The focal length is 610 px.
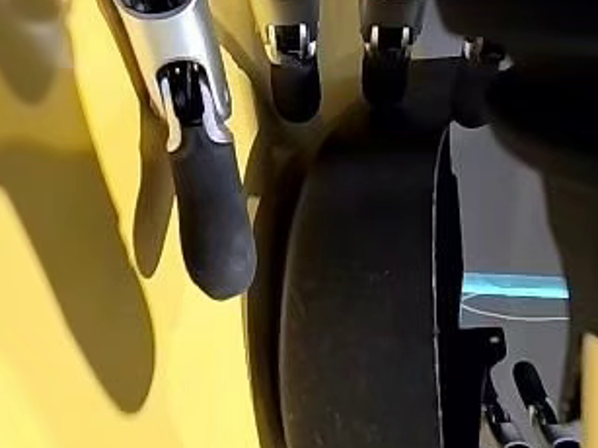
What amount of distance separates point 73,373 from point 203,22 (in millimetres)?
69

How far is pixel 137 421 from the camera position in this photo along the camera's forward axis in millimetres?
130

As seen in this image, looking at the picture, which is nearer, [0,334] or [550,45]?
[550,45]

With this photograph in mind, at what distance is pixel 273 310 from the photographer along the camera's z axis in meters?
0.21

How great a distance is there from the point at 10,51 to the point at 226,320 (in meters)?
0.10

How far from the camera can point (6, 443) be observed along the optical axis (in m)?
0.10

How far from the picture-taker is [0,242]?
0.308ft

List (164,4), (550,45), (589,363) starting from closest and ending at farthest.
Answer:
(550,45), (589,363), (164,4)

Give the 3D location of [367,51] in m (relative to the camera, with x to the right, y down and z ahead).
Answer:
(0.021, -0.053, 0.190)

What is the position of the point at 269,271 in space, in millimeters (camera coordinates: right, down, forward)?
(-10, 16, 204)

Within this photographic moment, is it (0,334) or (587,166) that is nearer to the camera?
(587,166)

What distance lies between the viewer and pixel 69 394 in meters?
0.11

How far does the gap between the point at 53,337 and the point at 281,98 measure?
112mm

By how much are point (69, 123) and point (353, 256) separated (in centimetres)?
10.9

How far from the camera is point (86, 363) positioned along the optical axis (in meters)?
0.11

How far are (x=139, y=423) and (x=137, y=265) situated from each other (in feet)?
0.11

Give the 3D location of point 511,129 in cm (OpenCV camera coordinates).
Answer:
(2.2, -1.0, 6.4)

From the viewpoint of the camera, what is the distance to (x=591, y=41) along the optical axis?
5.1 cm

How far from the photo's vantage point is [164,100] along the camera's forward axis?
4.81 inches

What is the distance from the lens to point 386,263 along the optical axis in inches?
7.53

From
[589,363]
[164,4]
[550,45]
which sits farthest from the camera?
[164,4]

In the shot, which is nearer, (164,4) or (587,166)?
(587,166)

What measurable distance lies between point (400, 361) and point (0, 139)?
0.13m
